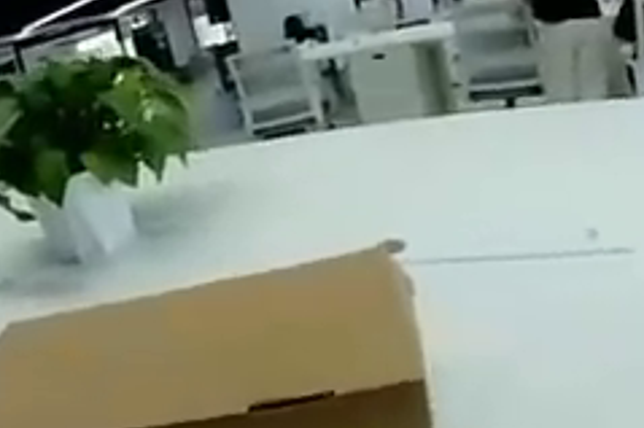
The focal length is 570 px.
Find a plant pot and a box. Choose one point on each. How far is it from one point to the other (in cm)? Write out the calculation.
Plant pot: pixel (90, 227), depth ≈ 80.2 cm
Box: pixel (241, 405), depth ≈ 25.7 cm
Offset across the image ≈ 25.5 cm
Depth offset = 80.2 − 25.7 = 54.5 cm
Straight-line distance = √(offset across the image² + depth offset²) = √(25.5² + 54.5²) = 60.2 cm
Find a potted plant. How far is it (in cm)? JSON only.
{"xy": [60, 135], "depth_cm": 71.0}
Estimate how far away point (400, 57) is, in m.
3.070
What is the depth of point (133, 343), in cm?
34.3
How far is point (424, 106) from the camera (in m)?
3.142
